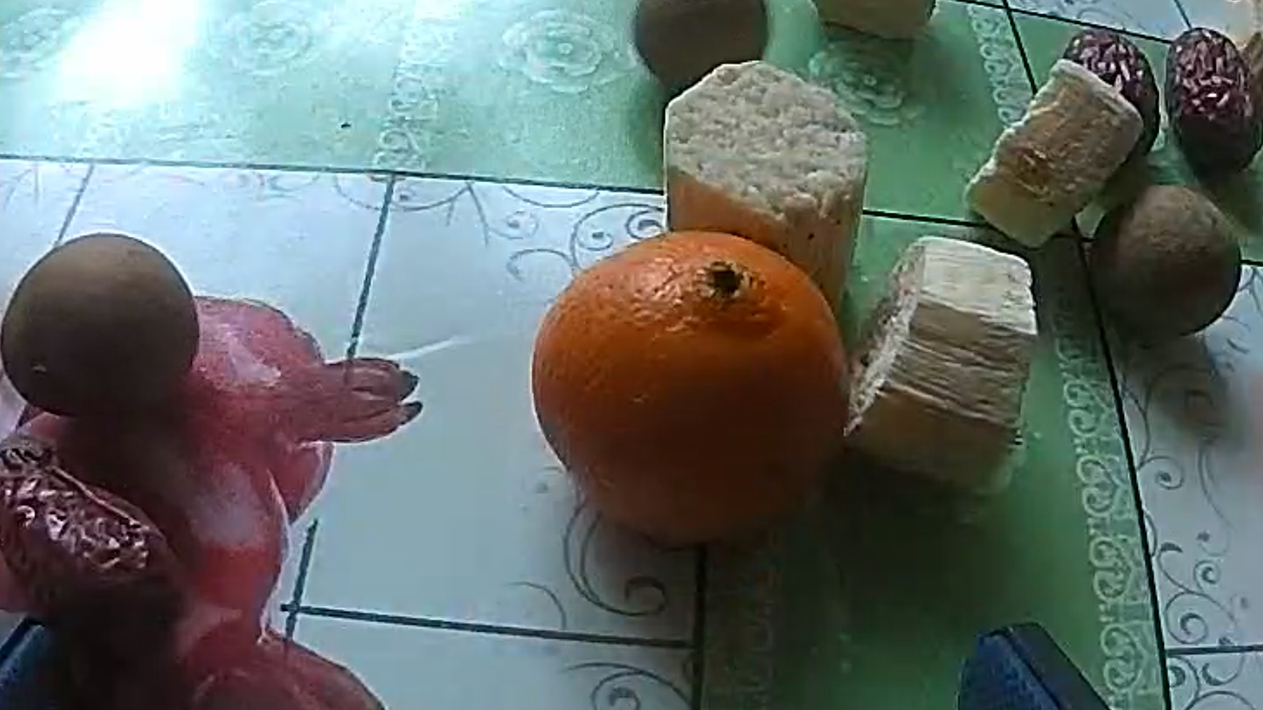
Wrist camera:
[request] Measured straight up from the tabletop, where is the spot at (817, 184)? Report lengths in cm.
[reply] 2.5 cm
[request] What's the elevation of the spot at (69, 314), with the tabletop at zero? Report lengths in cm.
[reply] 2.0 cm
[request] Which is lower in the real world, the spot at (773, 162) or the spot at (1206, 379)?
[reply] the spot at (1206, 379)
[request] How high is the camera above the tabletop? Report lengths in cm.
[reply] 11.6 cm
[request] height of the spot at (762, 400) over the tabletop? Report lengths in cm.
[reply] 2.6 cm
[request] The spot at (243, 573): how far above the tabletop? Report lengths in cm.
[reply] 0.0 cm
